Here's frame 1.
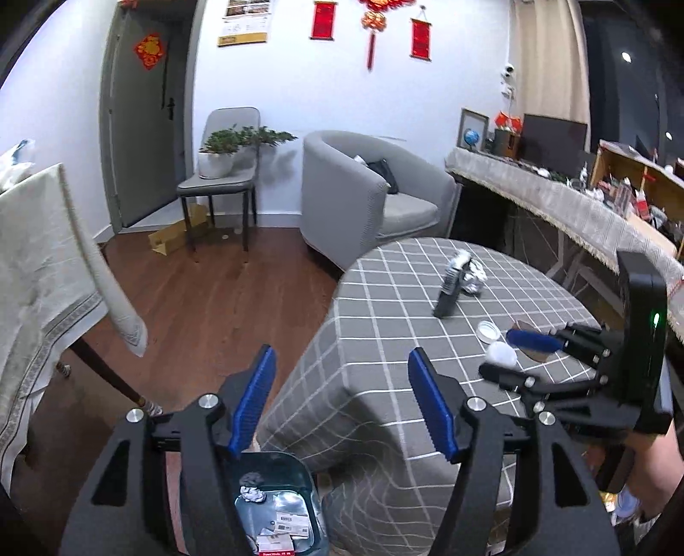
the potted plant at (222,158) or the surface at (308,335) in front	The surface at (308,335)
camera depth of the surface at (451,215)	1544 millimeters
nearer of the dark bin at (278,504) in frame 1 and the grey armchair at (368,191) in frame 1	The dark bin
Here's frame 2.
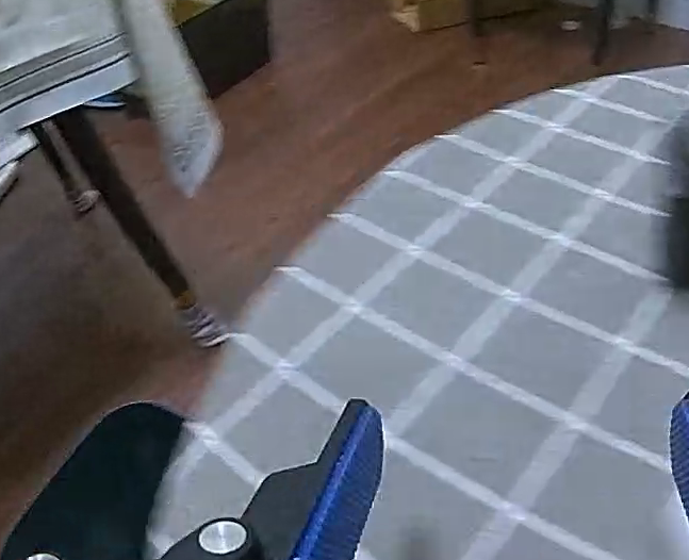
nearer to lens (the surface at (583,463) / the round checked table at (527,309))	The surface at (583,463)
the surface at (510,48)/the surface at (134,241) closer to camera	The surface at (134,241)
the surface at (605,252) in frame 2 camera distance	212 millimeters
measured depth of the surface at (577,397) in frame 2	174 millimeters
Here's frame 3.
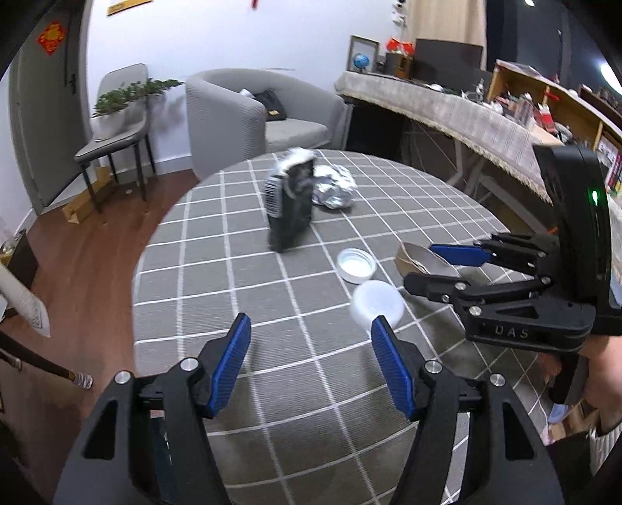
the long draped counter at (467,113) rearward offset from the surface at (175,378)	585 millimeters
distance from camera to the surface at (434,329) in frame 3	158 millimeters
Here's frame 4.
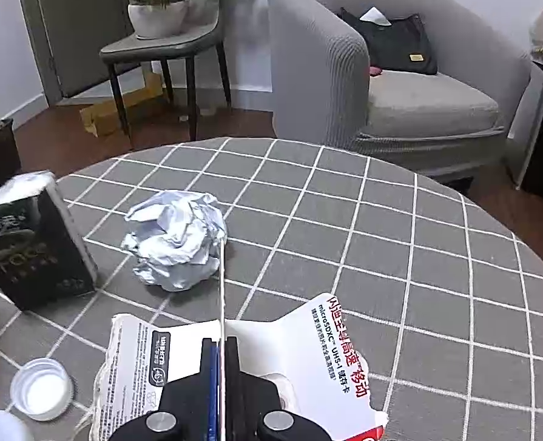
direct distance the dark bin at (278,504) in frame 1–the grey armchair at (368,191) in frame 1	995 millimeters
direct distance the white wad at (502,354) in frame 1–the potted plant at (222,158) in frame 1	1365 millimeters
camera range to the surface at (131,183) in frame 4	280 millimeters
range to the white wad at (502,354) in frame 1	240 millimeters
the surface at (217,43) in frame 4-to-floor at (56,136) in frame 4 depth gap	326 millimeters
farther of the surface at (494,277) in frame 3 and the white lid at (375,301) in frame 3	The surface at (494,277) in frame 3
